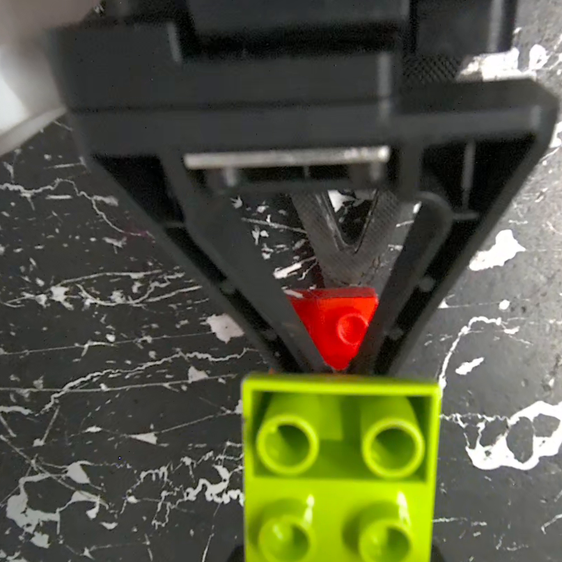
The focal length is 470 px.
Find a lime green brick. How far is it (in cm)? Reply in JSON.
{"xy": [336, 435], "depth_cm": 8.6}
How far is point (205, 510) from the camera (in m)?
0.192
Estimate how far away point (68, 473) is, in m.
0.190
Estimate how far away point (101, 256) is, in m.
0.175
